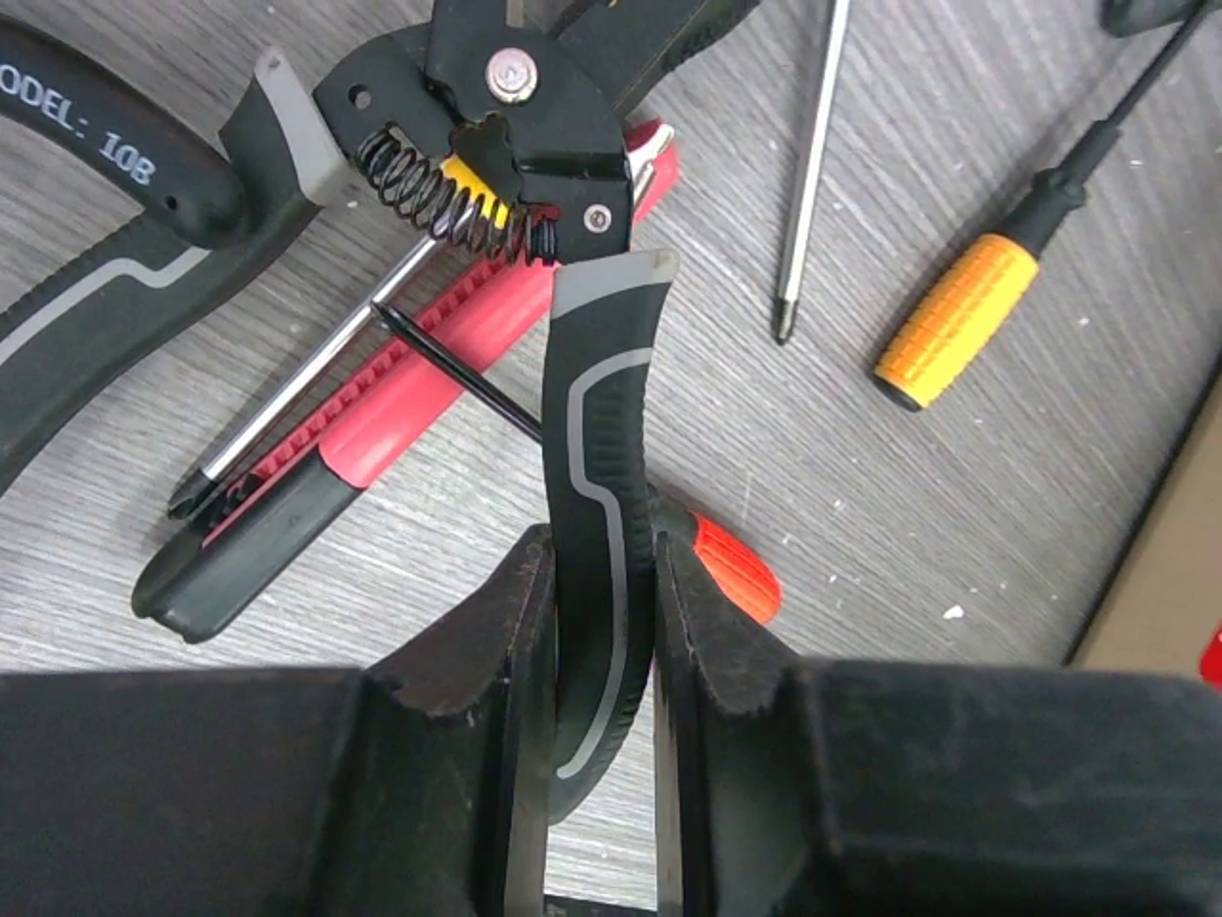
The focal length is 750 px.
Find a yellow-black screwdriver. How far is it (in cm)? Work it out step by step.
Pixel: (974, 297)
Opposite edges: (890, 398), (1186, 43)
Size in the image = √((1186 − 890)² + (398 − 43)²) = 462 px
Real size ≈ 14.2 cm
Depth = focal length × real size / size in the image = 750 × 14.2 / 462 = 23.1 cm
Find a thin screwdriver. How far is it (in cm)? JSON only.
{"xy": [783, 316], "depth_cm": 21.1}
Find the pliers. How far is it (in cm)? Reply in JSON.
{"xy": [482, 125], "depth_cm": 11.7}
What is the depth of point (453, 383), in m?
0.161
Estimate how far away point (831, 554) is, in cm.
27.2
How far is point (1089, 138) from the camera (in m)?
0.212
